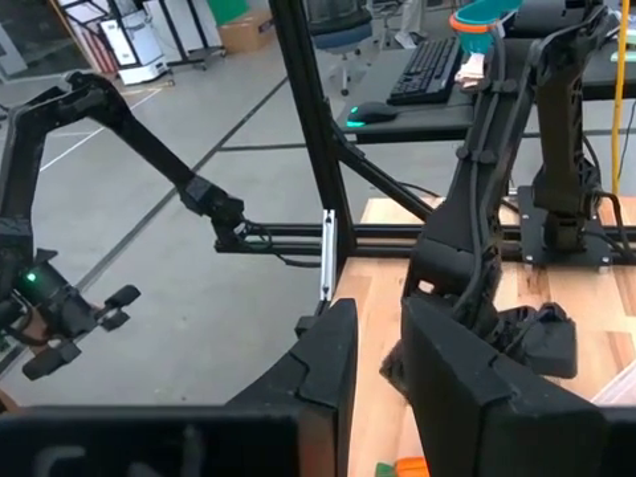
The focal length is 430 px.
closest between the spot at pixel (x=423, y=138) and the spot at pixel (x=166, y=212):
The spot at pixel (x=423, y=138)
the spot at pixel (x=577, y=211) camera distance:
0.6 m
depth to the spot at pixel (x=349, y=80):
4.2 m
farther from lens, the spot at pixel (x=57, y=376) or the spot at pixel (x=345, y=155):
The spot at pixel (x=57, y=376)
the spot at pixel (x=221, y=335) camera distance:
1.9 m
